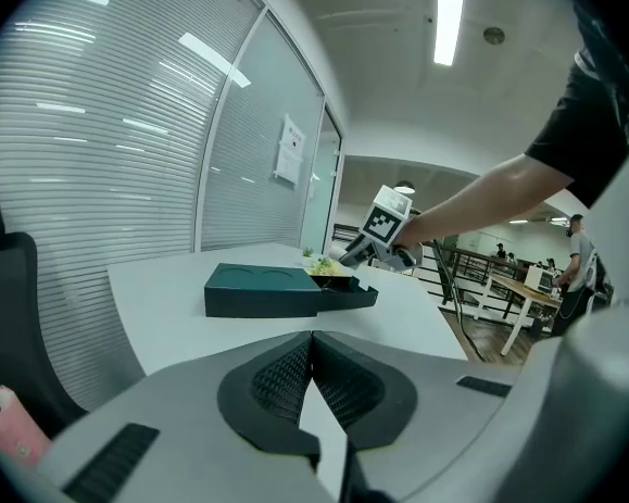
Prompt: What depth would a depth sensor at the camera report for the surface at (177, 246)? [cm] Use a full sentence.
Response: The depth of the surface at (177, 246) is 60.6 centimeters.

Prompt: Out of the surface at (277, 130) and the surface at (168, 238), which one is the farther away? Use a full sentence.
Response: Comparing how far the surface at (277, 130) and the surface at (168, 238) are from the camera, the farther is the surface at (277, 130).

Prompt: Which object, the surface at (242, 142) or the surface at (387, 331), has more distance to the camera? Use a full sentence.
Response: As for the surface at (242, 142) and the surface at (387, 331), the farther away is the surface at (242, 142).

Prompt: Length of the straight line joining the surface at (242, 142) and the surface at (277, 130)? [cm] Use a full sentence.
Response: Measured in 3D, the distance from the surface at (242, 142) to the surface at (277, 130) is 36.3 centimeters.

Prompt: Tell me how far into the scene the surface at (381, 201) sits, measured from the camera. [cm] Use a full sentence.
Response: The range from the camera to the surface at (381, 201) is 26.0 centimeters.

